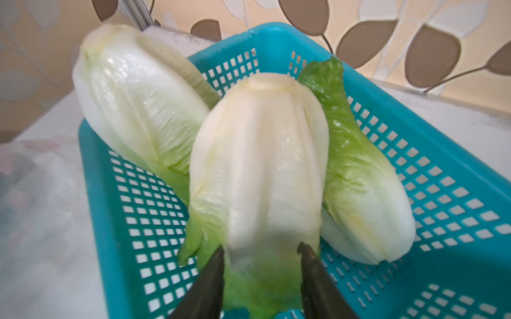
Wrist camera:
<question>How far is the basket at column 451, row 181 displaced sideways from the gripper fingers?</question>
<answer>right: 6.4 in</answer>
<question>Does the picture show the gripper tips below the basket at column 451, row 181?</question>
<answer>yes</answer>
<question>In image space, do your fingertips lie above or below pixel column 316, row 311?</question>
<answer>above</answer>
